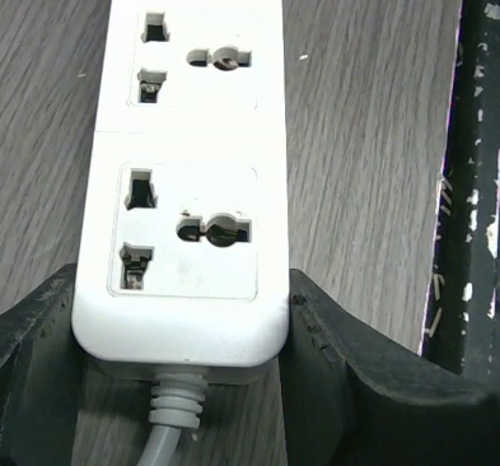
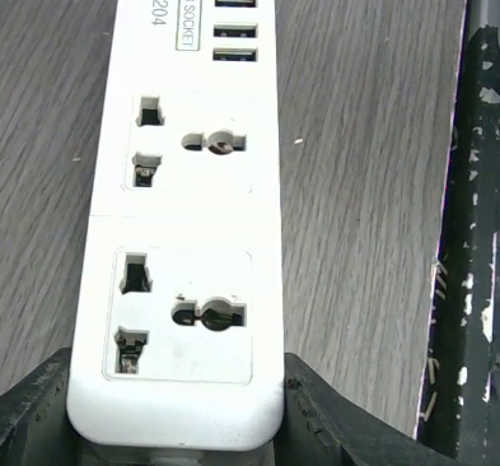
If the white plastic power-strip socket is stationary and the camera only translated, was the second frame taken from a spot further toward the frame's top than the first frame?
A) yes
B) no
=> A
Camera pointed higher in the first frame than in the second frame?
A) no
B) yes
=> A
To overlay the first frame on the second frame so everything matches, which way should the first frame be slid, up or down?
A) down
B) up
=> A
